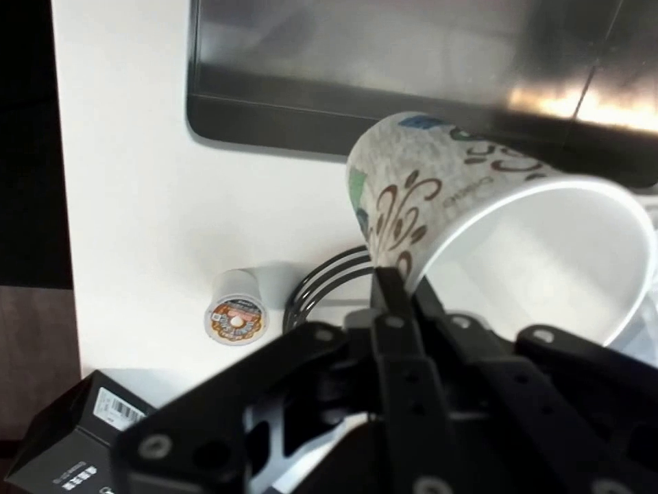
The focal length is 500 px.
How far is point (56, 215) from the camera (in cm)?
119.8
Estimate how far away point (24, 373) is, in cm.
151.8
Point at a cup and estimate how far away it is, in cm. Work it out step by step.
Position in the image: (526, 237)
Endpoints: (348, 183), (646, 291)
Span in pixels = √((646 − 348)² + (291 − 183)²) = 317 px
Actual span ≈ 11.9 cm
Depth = focal length × actual span ÷ span in pixels = 500 × 11.9 ÷ 317 = 18.8 cm
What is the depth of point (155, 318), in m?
0.43
